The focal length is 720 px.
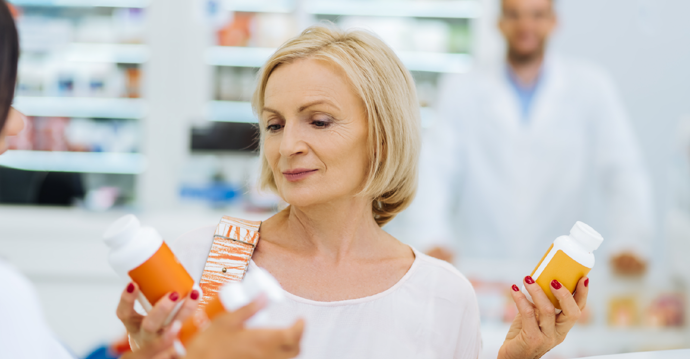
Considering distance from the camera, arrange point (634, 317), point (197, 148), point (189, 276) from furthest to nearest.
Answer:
point (197, 148), point (634, 317), point (189, 276)

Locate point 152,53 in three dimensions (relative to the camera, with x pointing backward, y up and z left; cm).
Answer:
(-417, 73, 111)

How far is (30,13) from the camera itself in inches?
175

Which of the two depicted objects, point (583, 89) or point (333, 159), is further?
point (583, 89)

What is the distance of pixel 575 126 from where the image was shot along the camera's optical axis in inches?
128

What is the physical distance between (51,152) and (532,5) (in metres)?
3.08

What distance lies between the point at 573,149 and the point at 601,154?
0.12 metres

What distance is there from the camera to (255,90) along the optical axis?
56.1 inches

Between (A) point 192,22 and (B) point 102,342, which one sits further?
(A) point 192,22

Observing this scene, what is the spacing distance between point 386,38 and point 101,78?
1.77 m

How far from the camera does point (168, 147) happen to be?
422 centimetres

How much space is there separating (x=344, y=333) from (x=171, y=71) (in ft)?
10.5

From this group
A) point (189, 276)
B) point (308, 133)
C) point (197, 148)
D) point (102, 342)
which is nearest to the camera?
point (189, 276)

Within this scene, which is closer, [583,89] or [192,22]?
[583,89]

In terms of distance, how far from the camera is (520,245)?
10.7ft

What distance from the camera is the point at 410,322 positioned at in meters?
1.33

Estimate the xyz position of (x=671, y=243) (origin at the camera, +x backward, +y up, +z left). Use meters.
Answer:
(-3.01, -0.27, -1.34)

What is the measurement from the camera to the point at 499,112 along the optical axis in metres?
3.23

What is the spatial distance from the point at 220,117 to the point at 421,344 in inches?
134

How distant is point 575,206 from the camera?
3299 millimetres

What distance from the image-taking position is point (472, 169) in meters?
3.27

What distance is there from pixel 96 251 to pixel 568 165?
7.03ft

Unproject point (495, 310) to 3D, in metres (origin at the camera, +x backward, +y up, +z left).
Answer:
(-2.69, -0.49, -0.56)
